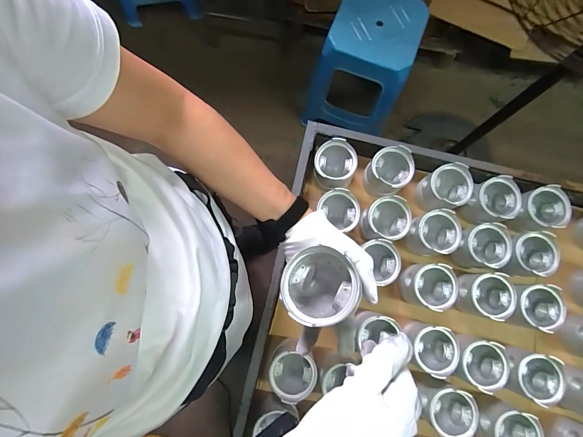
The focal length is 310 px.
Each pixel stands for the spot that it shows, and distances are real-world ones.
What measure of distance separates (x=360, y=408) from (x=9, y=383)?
0.786ft

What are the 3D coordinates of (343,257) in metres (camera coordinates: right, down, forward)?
(0.056, 0.042, 0.335)

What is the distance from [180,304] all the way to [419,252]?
0.525m

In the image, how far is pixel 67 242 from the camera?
17.3cm

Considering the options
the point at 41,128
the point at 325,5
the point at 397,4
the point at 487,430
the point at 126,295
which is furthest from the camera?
the point at 325,5

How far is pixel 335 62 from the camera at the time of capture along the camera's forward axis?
1.018 m

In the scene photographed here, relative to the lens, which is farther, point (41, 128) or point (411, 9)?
point (411, 9)

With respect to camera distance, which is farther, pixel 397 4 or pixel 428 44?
pixel 428 44

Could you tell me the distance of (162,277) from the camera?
0.949 ft

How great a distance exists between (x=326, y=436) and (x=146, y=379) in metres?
0.159

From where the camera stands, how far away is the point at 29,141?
16.1cm

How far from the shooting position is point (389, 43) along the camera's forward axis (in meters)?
0.993

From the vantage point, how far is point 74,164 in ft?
0.613

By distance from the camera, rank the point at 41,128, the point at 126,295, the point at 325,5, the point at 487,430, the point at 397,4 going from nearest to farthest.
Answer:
the point at 41,128
the point at 126,295
the point at 487,430
the point at 397,4
the point at 325,5

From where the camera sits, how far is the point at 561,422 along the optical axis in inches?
23.72

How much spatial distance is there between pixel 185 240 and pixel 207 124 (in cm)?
13.7

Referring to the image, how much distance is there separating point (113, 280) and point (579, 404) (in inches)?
32.81

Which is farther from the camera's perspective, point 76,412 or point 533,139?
point 533,139

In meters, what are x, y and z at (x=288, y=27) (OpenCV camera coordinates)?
(-0.013, -0.848, 1.400)

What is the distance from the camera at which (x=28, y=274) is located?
0.155 metres

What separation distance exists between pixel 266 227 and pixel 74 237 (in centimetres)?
110.3

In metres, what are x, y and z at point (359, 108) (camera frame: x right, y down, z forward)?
(0.300, -0.488, 1.398)

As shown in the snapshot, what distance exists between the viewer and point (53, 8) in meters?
0.192
